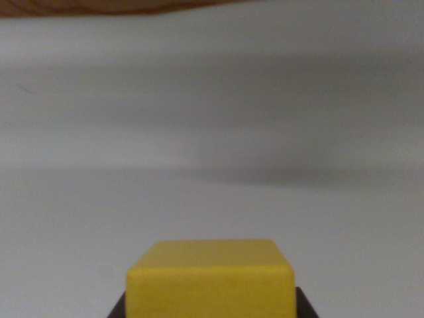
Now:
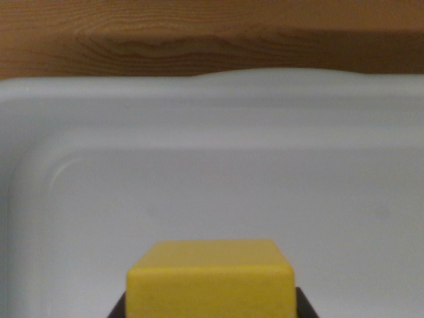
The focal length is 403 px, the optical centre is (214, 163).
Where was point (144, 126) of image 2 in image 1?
[91, 128]
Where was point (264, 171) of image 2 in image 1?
[298, 208]
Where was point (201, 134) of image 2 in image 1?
[190, 143]
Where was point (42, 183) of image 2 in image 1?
out of view
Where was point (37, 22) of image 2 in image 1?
out of view
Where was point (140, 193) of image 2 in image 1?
[86, 245]
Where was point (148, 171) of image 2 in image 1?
[98, 206]
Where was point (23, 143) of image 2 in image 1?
out of view
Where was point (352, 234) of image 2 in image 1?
out of view
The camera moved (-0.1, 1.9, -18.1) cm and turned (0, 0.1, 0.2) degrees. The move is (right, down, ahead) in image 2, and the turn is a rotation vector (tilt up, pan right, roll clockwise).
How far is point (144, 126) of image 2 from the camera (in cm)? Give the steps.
Match in image 1: (91, 128)
Lens distortion: small
Without the rotation = (91, 128) rotated by (0, -0.1, -0.2) degrees = (90, 128)
Parallax in x = 90 - 144 = -54 px
Pixels from centre = 90 - 214 = -124 px
Depth = (focal length * move right - pixels from centre * move ahead) / parallax = (403 * (-0.1) - (-124) * (-18.1)) / (-54) = (-40.3 - 2244.4) / (-54) = -2284.7 / (-54) = 42.3 cm
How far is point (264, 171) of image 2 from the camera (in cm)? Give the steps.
Match in image 1: (298, 208)
Lens distortion: small
Without the rotation = (298, 208) rotated by (0, -0.1, -0.2) degrees = (297, 208)
Parallax in y = 208 - 171 = 37 px
Pixels from centre = 208 - 163 = 45 px
Depth = (focal length * move down - pixels from centre * move ahead) / parallax = (403 * 1.9 - 45 * (-18.1)) / 37 = (765.7 - (-814.5)) / 37 = 1580.2 / 37 = 42.7 cm
